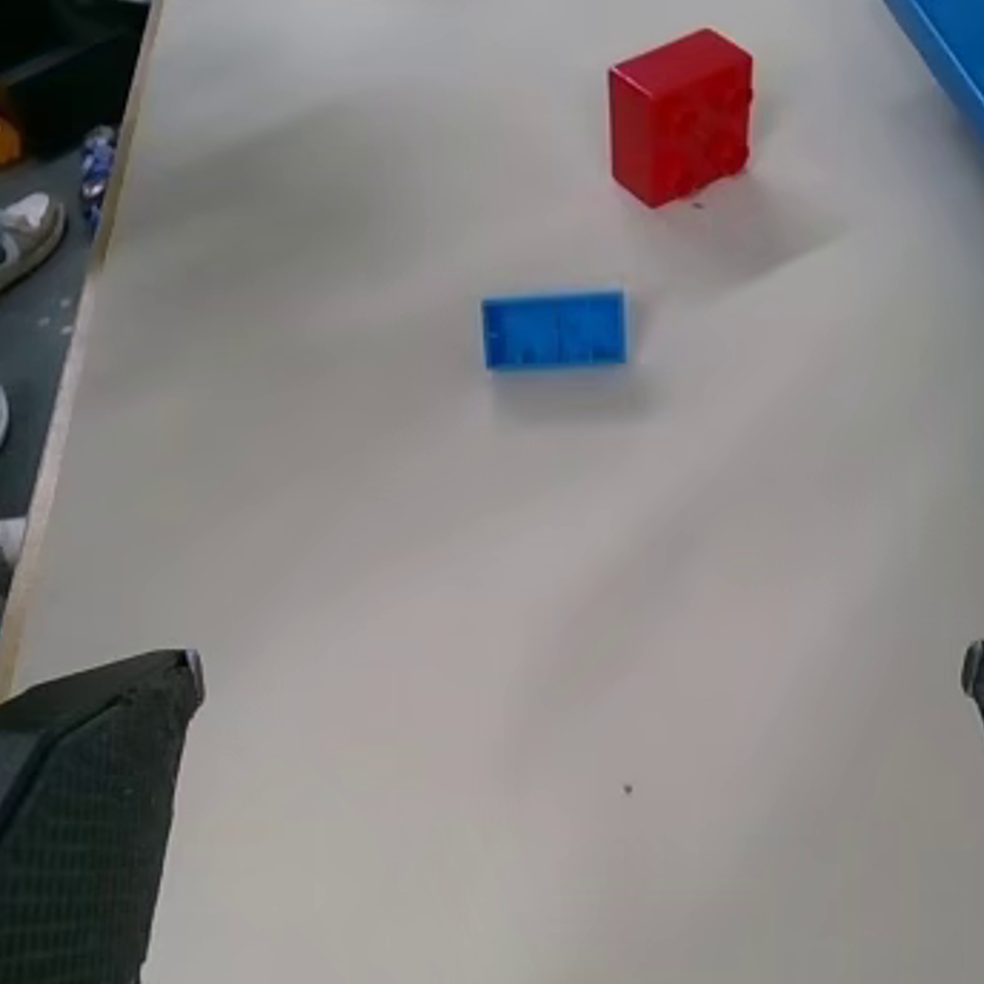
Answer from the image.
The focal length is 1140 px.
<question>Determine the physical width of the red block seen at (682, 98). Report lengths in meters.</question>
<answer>It measures about 0.036 meters.</answer>
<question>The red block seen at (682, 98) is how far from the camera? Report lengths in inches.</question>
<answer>I'd estimate 10.7 inches.</answer>
